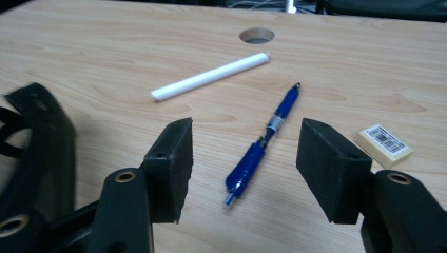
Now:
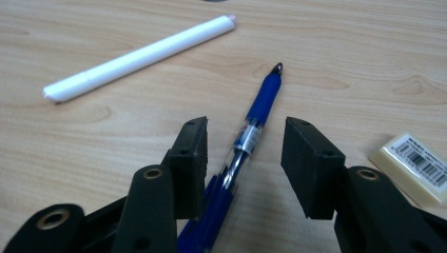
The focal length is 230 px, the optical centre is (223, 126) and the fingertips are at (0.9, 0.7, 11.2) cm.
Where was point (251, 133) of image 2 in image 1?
[277, 120]
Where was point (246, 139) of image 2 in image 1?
[274, 123]
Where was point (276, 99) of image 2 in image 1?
[294, 104]
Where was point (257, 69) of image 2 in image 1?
[283, 86]
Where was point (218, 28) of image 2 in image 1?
[258, 61]
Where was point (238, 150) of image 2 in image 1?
[269, 128]
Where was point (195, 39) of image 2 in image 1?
[242, 67]
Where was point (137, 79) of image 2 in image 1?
[204, 90]
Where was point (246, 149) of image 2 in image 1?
[274, 128]
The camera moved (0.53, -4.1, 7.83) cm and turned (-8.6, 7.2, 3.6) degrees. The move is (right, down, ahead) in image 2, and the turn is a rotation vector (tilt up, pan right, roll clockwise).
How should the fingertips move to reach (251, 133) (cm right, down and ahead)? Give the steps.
In image 1: (277, 120)
Lens distortion: small
Corrected for the turn = (277, 120) rotated by (8.6, -7.2, -3.6) degrees = (246, 83)
Parallax in y = 83 - 133 = -50 px
Pixels from centre = 83 - 126 = -43 px
Depth = (focal length · move down - pixels from centre · move ahead) / parallax = (230 · (-4.1) - (-43) · 7.83) / (-50) = (-943 - (-336.69)) / (-50) = -606.31 / (-50) = 12.1 cm
Right of the camera = (x - centre x) · depth / focal length = (251 - 223) · 12.1 / 230 = 1.5 cm
Down from the camera = (y - centre y) · depth / focal length = (133 - 126) · 12.1 / 230 = 0.4 cm
From the fingertips = (right, down, depth) - fingertips = (1.5, 0.4, 12.1) - (0.9, 0.7, 11.2) = (0.6, -0.3, 0.9) cm
Would closing now pinch that exact spot? maybe
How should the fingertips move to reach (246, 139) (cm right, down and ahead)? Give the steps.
In image 1: (274, 123)
Lens distortion: small
Corrected for the turn = (274, 123) rotated by (8.6, -7.2, -3.6) degrees = (243, 86)
Parallax in y = 86 - 139 = -53 px
Pixels from centre = 86 - 126 = -40 px
Depth = (focal length · move down - pixels from centre · move ahead) / parallax = (230 · (-4.1) - (-40) · 7.83) / (-53) = (-943 - (-313.2)) / (-53) = -629.8 / (-53) = 11.9 cm
Right of the camera = (x - centre x) · depth / focal length = (246 - 223) · 11.9 / 230 = 1.2 cm
Down from the camera = (y - centre y) · depth / focal length = (139 - 126) · 11.9 / 230 = 0.7 cm
From the fingertips = (right, down, depth) - fingertips = (1.2, 0.7, 11.9) - (0.9, 0.7, 11.2) = (0.3, 0.0, 0.7) cm
Would closing now pinch that exact spot? maybe
